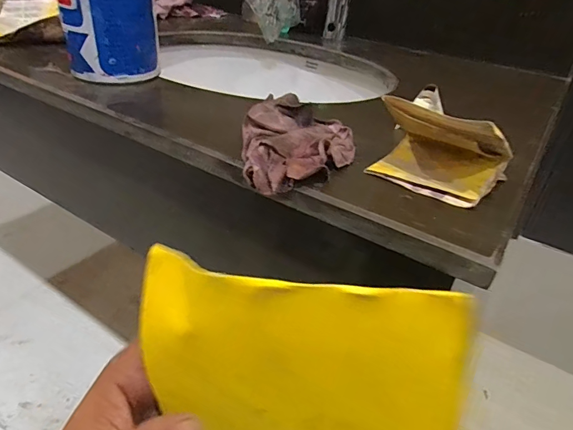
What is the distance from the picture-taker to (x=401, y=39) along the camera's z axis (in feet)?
2.79

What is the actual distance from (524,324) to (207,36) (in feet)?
4.06

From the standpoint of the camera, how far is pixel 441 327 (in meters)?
0.15

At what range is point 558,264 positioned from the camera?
1205mm

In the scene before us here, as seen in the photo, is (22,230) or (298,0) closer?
(298,0)

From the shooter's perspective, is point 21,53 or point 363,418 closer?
point 363,418

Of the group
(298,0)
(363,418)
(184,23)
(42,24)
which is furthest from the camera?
(184,23)

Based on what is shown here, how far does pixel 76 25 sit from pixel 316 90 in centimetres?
45.0

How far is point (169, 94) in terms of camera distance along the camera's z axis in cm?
52.0

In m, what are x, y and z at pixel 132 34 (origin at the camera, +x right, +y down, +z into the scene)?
(-0.172, -0.202, 0.462)

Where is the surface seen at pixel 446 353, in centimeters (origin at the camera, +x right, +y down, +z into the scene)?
(6.0, 5.2, 15.6)

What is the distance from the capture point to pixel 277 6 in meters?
0.74

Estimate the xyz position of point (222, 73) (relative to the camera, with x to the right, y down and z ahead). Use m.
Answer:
(-0.129, -0.287, 0.835)

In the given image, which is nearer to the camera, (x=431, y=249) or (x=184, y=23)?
(x=431, y=249)

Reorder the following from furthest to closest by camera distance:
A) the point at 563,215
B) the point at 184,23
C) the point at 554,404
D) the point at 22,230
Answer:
the point at 22,230 → the point at 554,404 → the point at 563,215 → the point at 184,23

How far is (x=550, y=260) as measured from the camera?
3.991ft

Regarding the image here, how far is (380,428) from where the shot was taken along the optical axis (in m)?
0.18

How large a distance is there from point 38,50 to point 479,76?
66.1 centimetres

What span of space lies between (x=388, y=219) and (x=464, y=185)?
8.3 centimetres

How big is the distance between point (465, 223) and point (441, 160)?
8.9cm

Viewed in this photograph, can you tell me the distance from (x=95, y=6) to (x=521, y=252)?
1.27 m

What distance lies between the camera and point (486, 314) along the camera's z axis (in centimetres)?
135.3

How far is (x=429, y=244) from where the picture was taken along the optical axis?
0.27 m
